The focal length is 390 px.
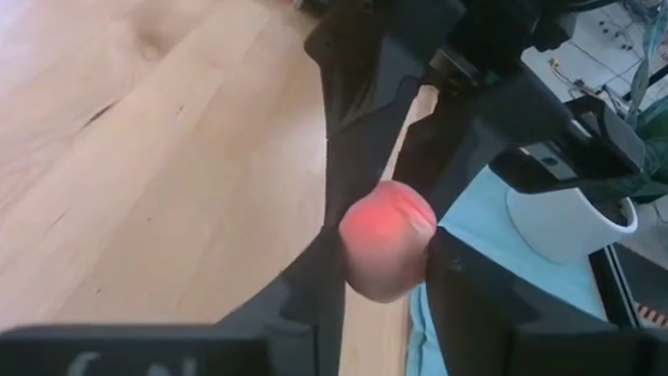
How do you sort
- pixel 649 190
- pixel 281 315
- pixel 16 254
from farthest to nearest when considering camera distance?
pixel 649 190 > pixel 16 254 > pixel 281 315

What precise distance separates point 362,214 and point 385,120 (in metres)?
0.037

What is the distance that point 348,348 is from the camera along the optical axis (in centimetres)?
24.5

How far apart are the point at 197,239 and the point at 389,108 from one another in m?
0.157

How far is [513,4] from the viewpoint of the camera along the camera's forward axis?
0.131 meters

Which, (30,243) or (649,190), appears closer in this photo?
(30,243)

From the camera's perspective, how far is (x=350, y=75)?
0.466 ft

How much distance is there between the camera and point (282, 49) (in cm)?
38.2

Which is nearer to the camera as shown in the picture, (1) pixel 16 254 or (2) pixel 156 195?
(1) pixel 16 254

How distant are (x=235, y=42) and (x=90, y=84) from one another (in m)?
0.136

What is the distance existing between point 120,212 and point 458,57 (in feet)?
0.646

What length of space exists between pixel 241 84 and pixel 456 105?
0.222 m

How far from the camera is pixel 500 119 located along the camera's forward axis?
0.468 feet

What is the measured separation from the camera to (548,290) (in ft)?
1.216

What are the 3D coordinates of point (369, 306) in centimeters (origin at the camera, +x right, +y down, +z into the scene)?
(2.5, 8.1, 26.9)

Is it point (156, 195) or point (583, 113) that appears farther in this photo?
point (156, 195)

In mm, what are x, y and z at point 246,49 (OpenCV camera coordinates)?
(-80, -127, 356)

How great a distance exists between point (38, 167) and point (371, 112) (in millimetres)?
196

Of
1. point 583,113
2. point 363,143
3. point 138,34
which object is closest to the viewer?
point 363,143

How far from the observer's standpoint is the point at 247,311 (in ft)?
0.208

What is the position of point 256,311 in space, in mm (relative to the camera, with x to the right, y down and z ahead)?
(-12, 19, 62)

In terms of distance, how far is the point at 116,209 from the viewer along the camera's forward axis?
0.732 feet

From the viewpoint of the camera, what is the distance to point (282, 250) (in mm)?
260
